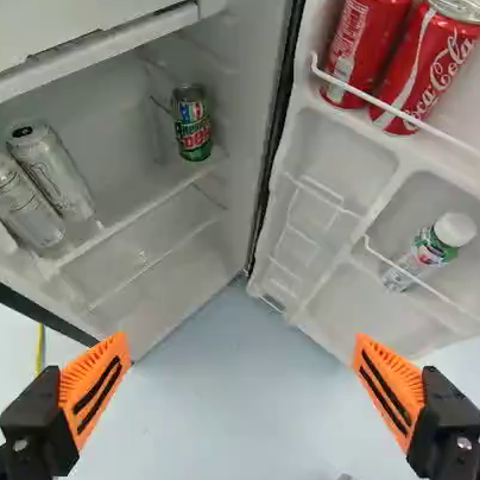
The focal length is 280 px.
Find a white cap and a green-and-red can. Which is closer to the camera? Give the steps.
White cap: at (455, 229), depth ≈ 32.6 cm
Green-and-red can: at (193, 125), depth ≈ 48.4 cm
Depths: 32.6 < 48.4
Closer: white cap
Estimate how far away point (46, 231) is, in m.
0.44
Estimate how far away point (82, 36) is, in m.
0.28
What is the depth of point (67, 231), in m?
0.48
